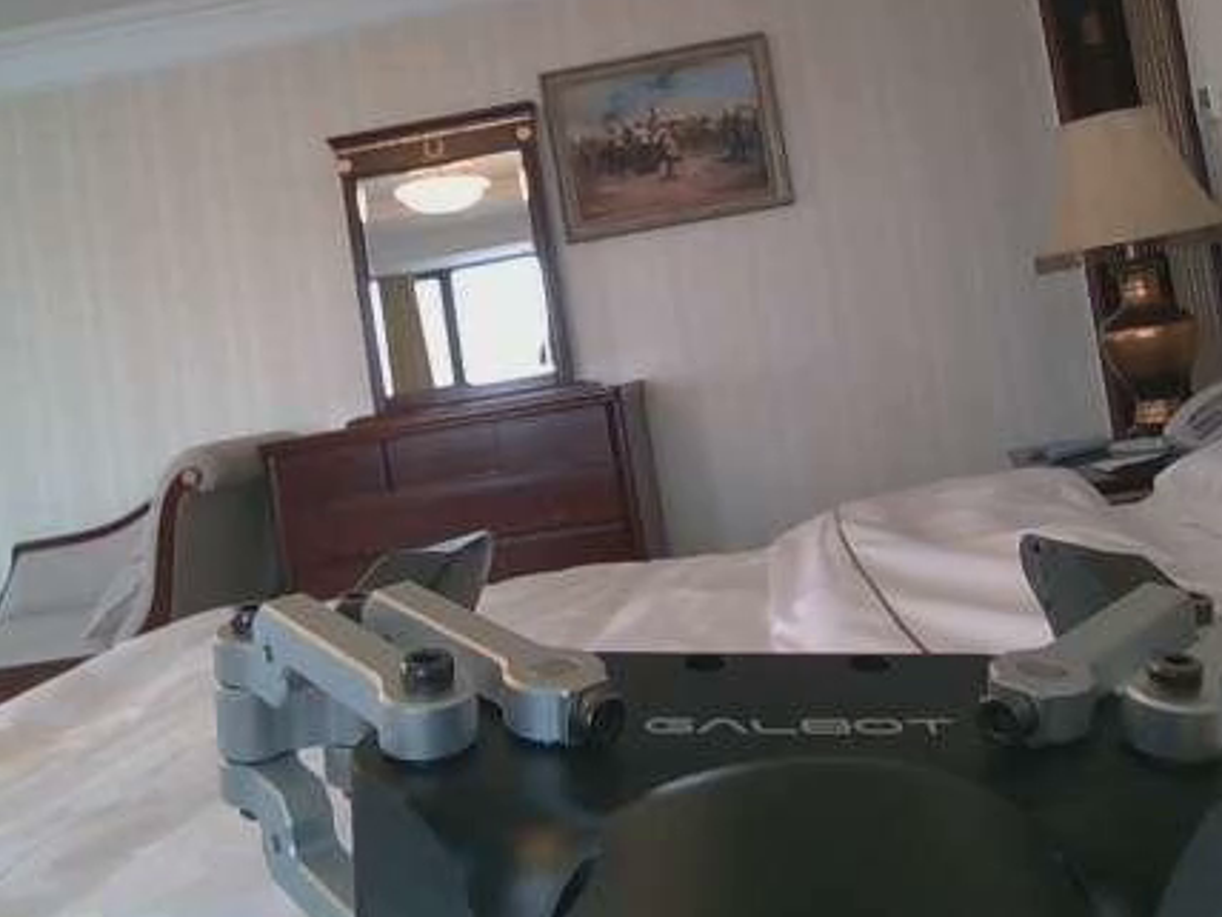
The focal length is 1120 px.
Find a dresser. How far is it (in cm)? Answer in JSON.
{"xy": [543, 469], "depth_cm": 327.9}
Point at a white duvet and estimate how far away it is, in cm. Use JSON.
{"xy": [55, 835], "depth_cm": 95.2}
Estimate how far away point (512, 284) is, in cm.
373.5
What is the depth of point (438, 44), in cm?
379.8
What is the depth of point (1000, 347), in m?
3.63
